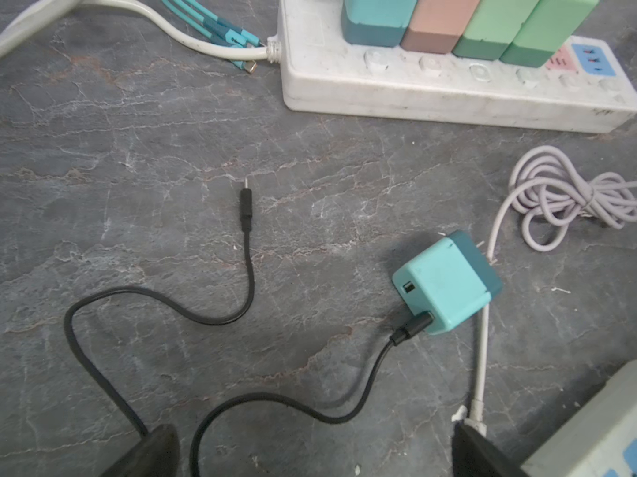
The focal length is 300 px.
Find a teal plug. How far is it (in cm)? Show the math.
Pixel: (448, 283)
Opposite edges: (410, 309), (484, 257)
Span in the image = √((484 - 410)² + (309 - 257)²) = 90 px
Real span ≈ 4.9 cm
Distance = focal length · real span / span in the image = 300 · 4.9 / 90 = 16.3 cm
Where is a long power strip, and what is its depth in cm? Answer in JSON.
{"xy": [578, 94], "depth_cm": 23.5}
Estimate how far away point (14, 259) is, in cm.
14.7
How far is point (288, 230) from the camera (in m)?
0.18
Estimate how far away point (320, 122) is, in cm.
21.3
